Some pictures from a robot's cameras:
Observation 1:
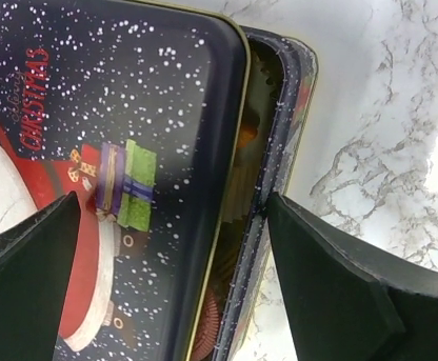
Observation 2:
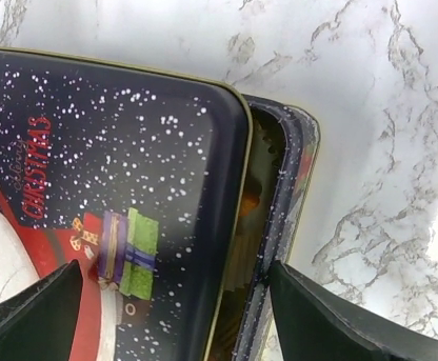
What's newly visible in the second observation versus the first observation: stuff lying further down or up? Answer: up
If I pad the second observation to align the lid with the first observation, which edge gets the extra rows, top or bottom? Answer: bottom
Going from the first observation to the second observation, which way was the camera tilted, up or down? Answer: up
